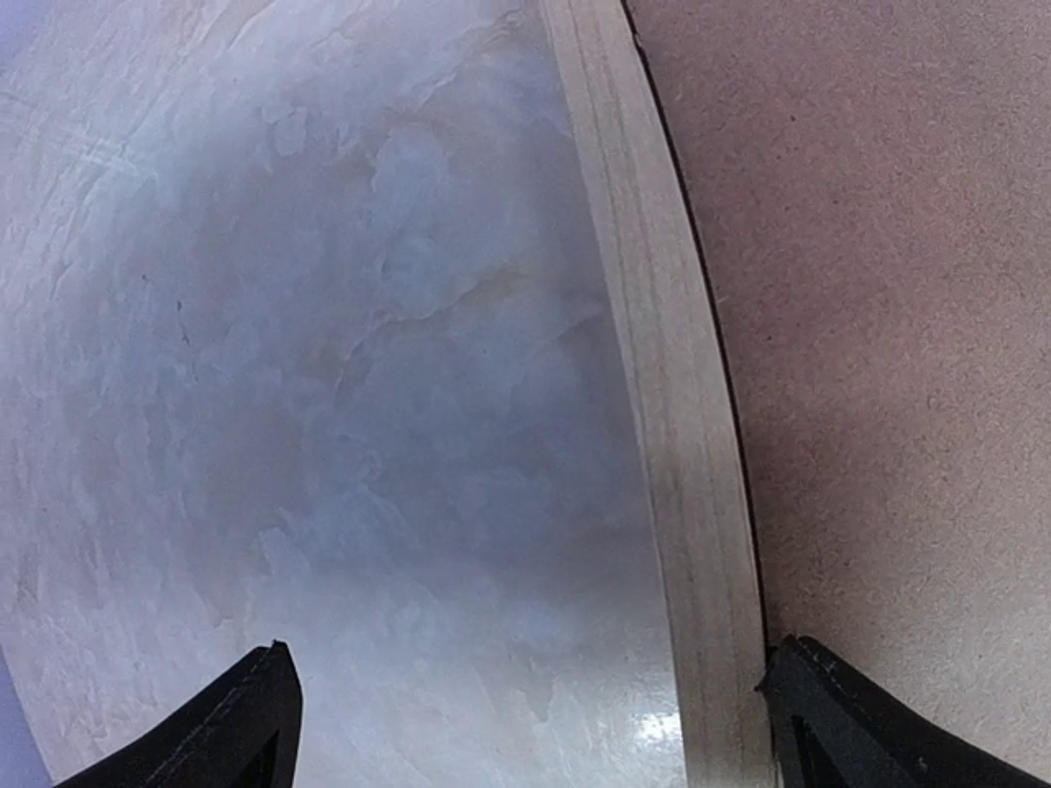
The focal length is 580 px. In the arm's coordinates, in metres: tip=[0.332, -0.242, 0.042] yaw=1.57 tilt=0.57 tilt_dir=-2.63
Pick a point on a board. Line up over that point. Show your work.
Board: at (887, 329)
Where the gripper would land: (581, 612)
Offset right in the image ≈ 0.066 m
Offset up in the image ≈ 0.062 m
Image right, in the arm's axes = (cos(yaw), sin(yaw)) = (cos(1.57), sin(1.57)) = (0.001, 1.000)
Image up, in the arm's axes = (-sin(yaw), cos(yaw)) = (-1.000, 0.001)
Move = offset right × image right + offset up × image up = 0.066 × (0.001, 1.000) + 0.062 × (-1.000, 0.001) = (-0.062, 0.066) m
Target = tip + move = (0.332, -0.242) + (-0.062, 0.066) = (0.270, -0.176) m
Length of the move = √((-0.062)² + 0.066²) = 0.091 m
Already lined up (within 0.02 m)? 0.091 ≥ 0.02, so no
